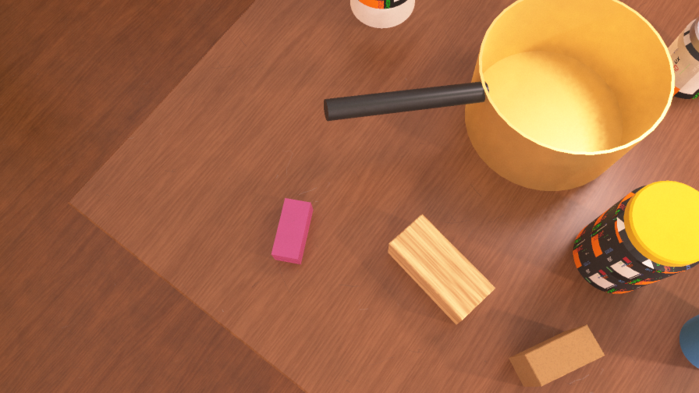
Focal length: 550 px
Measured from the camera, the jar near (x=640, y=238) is 48.7 centimeters away.
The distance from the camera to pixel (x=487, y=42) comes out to 62.0 centimeters.
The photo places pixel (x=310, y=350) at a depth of 60.7 centimeters.
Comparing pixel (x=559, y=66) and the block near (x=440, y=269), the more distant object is pixel (x=559, y=66).
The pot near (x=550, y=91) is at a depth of 69.5 centimeters.
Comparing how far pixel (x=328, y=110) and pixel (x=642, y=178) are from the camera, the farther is pixel (x=642, y=178).
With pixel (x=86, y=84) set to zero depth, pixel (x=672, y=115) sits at -99.6 centimeters.
